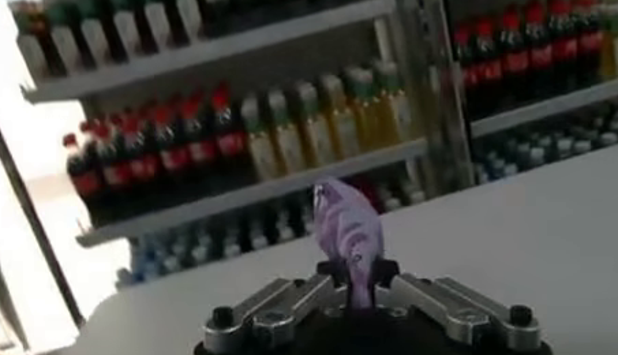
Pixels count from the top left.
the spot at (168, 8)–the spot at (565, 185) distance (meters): 0.907
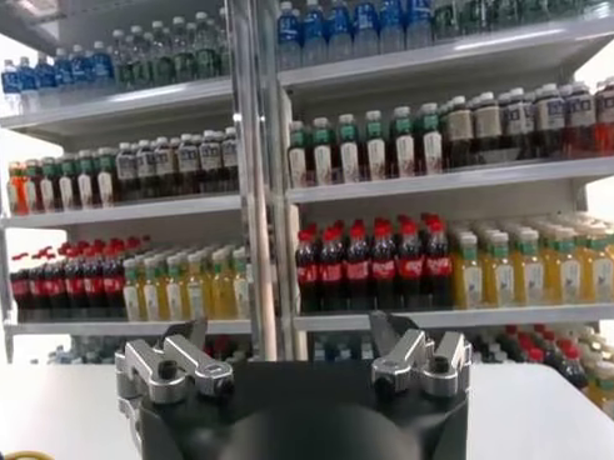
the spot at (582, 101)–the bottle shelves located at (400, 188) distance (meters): 0.480
